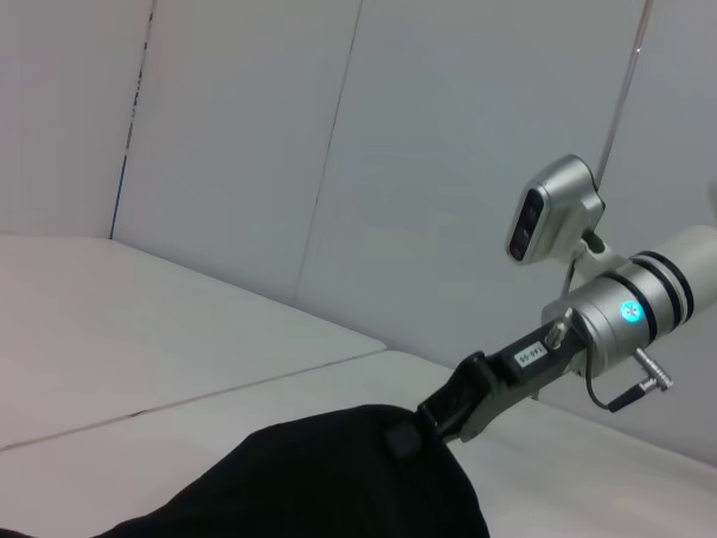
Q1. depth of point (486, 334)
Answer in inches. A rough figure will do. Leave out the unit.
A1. 36

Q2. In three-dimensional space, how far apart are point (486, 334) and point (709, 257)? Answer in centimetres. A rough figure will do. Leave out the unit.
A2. 43

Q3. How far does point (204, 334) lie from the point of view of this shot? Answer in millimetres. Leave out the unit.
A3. 824

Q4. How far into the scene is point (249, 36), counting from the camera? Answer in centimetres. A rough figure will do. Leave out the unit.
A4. 107

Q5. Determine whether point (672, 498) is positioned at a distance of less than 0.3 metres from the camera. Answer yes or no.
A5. No

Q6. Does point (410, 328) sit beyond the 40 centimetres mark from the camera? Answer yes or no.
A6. Yes

